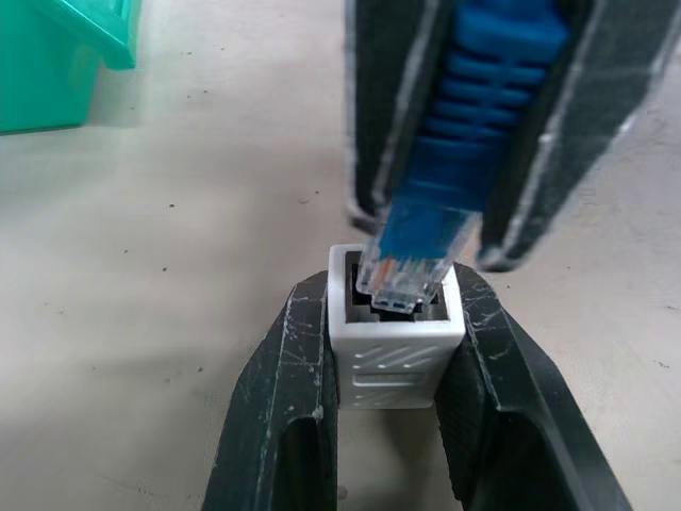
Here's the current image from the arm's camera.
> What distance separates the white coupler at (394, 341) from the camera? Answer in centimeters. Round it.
7cm
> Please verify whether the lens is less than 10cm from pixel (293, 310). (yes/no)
yes
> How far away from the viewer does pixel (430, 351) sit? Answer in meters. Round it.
0.07m
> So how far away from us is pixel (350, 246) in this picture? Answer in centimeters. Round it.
8cm
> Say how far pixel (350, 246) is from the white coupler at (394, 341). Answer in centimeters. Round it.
2cm
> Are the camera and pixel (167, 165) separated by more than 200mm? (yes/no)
no
